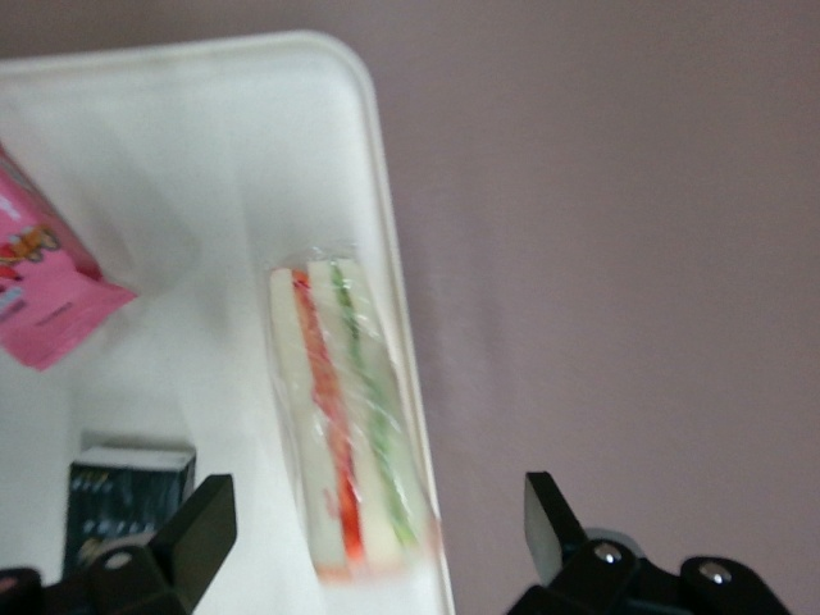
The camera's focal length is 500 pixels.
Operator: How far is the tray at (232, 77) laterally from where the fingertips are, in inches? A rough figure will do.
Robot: 3 inches left.
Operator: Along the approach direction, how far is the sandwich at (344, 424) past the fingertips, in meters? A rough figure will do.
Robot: Around 0.07 meters to go.
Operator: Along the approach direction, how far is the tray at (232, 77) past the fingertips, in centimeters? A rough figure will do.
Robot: Estimated 12 centimeters.
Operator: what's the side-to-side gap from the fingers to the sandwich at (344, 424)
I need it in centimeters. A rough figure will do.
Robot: 2 centimeters left, more or less.
